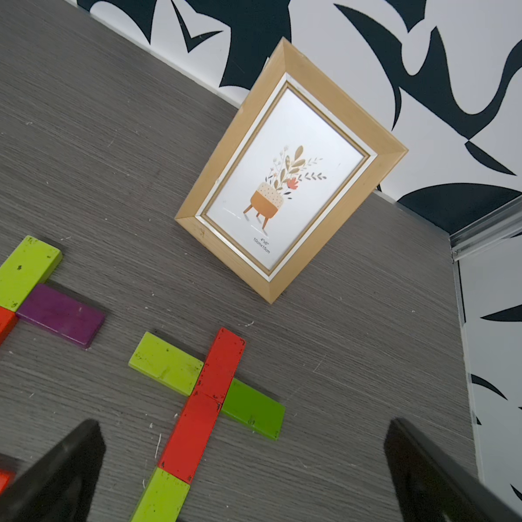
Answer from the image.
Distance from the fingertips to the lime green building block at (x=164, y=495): 0.18m.
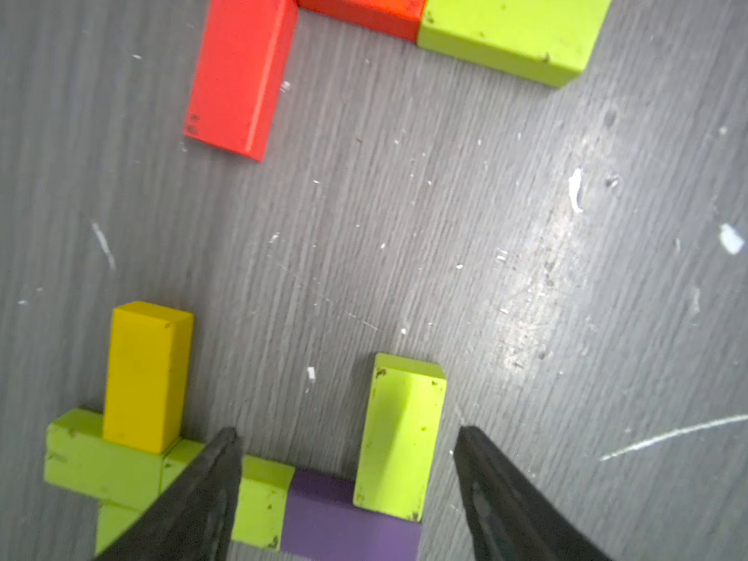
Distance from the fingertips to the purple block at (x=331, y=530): 0.08m.
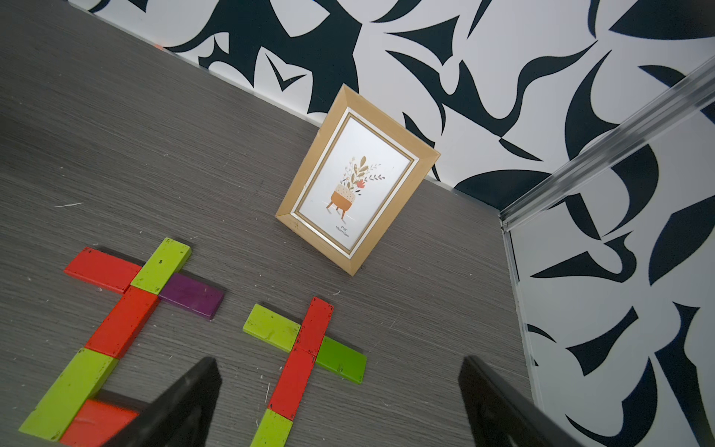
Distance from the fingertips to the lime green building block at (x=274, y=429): 0.21m.
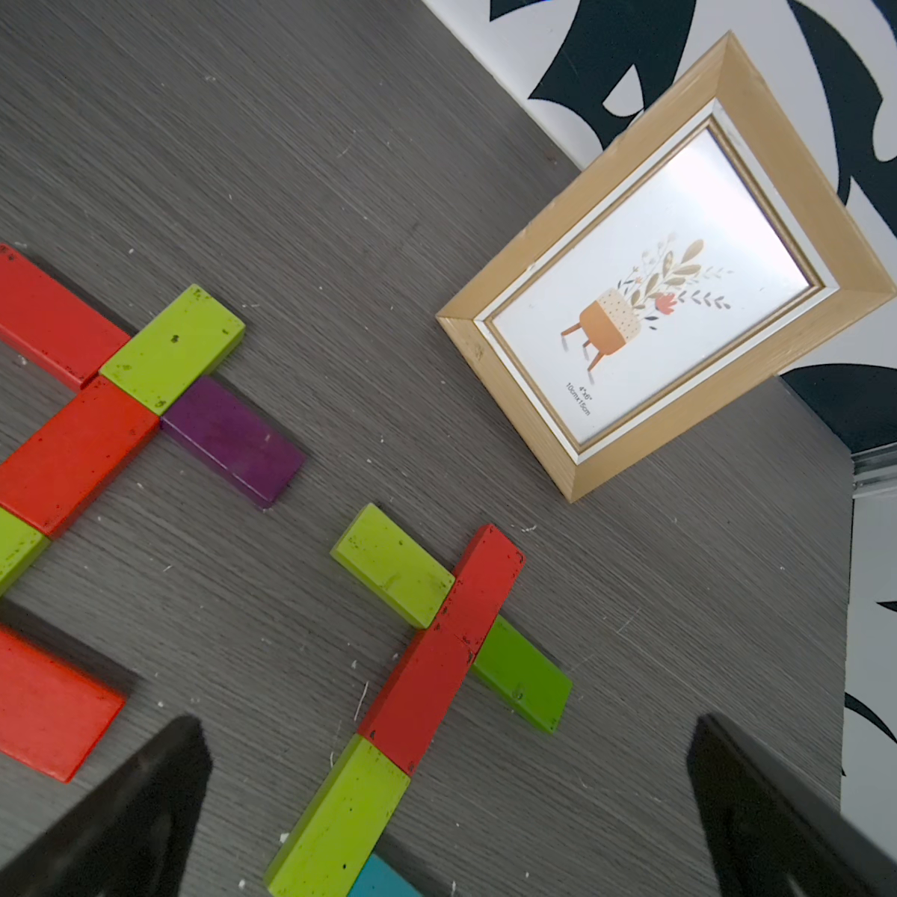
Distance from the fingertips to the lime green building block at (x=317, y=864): 0.16m.
